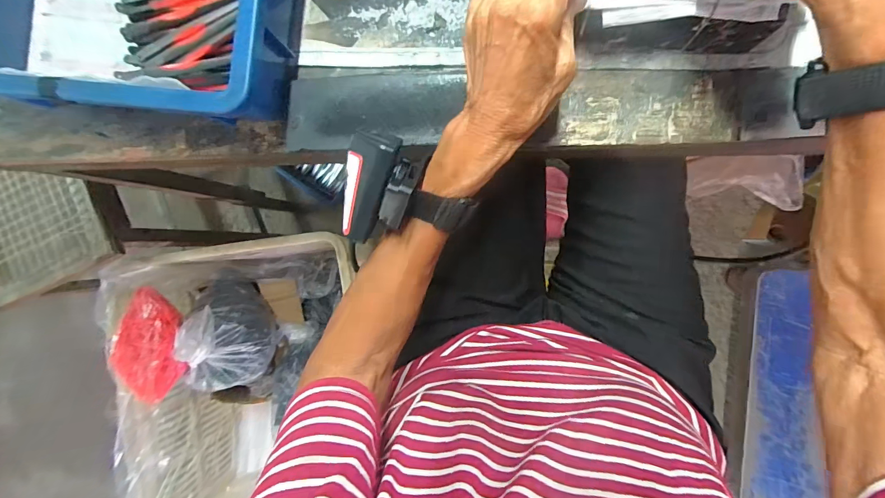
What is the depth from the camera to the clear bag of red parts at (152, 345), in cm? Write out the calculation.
Edges: (148, 286), (148, 404)
Real size parallel to the image plane ≈ 20.0 cm
Size in the image = 404 − 286 = 118 px
Focal length ≈ 380 px
Distance = focal length × real size / size in the image = 380 × 20.0 / 118 = 64.4 cm
